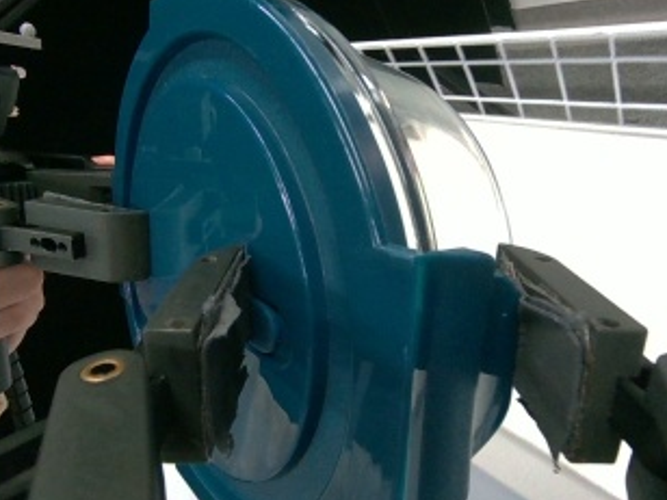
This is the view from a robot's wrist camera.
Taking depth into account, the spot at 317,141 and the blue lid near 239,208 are 1 in apart.
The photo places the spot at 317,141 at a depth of 3 in.
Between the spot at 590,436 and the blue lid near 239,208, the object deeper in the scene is the blue lid near 239,208.
